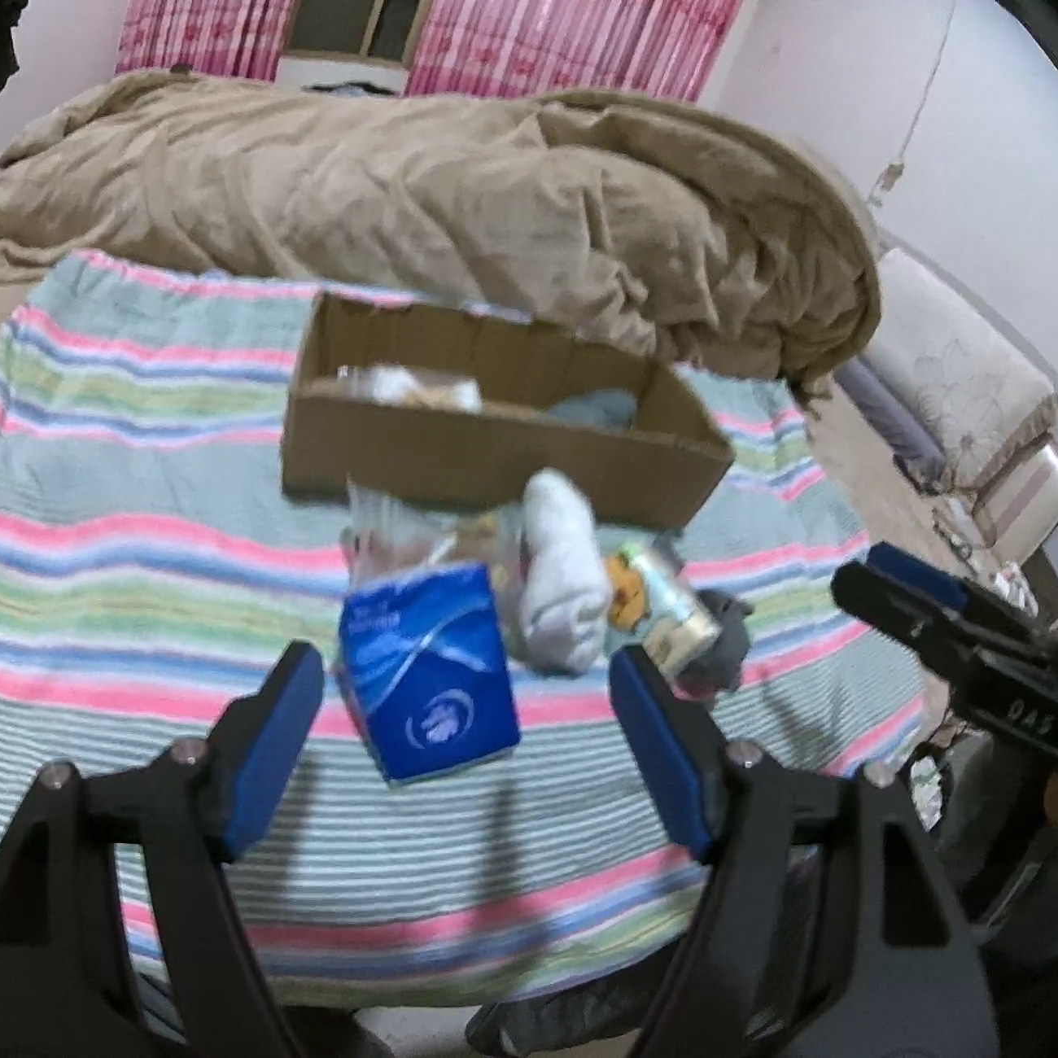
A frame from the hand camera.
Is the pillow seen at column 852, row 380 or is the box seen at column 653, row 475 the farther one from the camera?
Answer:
The pillow
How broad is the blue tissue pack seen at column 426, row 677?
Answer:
5.9 cm
